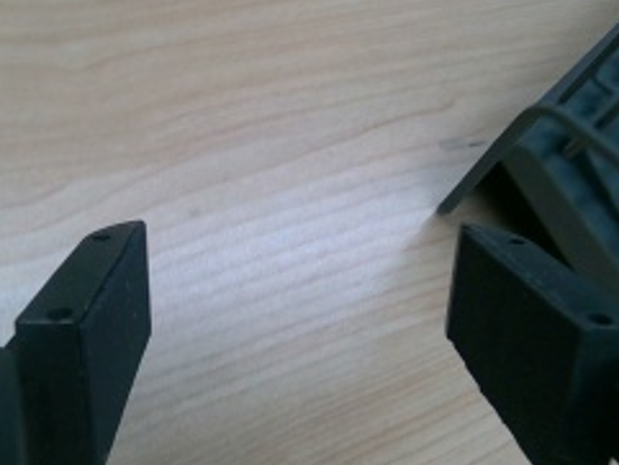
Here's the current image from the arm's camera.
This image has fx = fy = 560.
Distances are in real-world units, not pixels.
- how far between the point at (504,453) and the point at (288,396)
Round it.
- Around 7 cm.
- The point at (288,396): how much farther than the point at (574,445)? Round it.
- Around 9 cm.
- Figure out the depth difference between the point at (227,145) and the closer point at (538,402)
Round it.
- Around 12 cm.
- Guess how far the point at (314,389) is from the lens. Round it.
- Around 16 cm.
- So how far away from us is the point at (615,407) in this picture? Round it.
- Around 7 cm.
